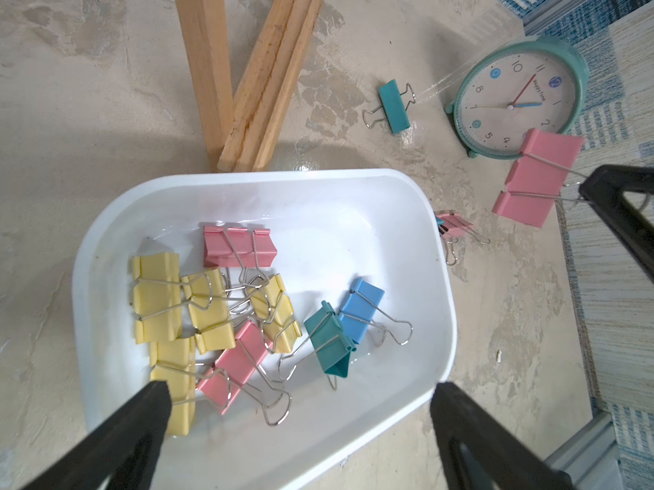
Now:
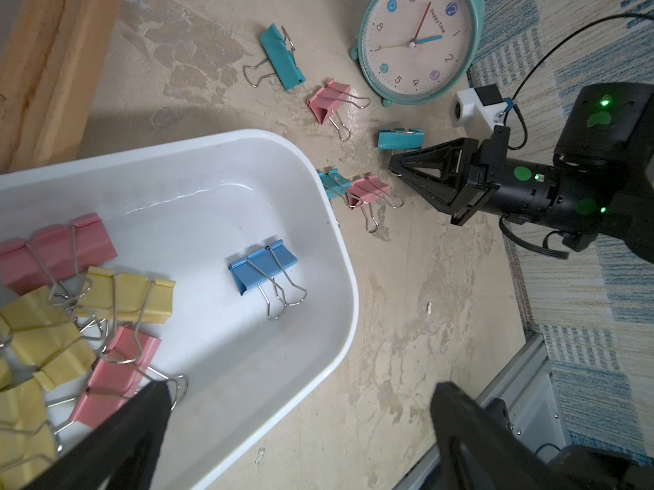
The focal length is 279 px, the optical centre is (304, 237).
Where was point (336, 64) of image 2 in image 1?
[432, 116]
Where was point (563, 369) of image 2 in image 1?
[635, 459]
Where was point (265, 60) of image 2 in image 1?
[380, 107]
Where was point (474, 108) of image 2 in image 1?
hidden
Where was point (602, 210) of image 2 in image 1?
moved
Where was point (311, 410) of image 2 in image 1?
[389, 429]
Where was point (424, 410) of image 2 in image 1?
hidden
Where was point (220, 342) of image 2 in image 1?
hidden
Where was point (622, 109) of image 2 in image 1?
moved
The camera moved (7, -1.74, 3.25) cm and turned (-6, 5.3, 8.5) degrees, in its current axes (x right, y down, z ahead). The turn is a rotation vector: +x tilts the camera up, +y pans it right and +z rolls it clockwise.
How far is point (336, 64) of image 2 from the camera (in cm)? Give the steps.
Same point in image 1: (432, 116)
Lens distortion: small, but non-square pixels can throw off triangulation
Estimated depth ≈ 32.0 cm
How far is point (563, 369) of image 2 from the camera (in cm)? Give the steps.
Same point in image 1: (635, 459)
Lens distortion: small, but non-square pixels can throw off triangulation
Estimated depth ≈ 51.5 cm
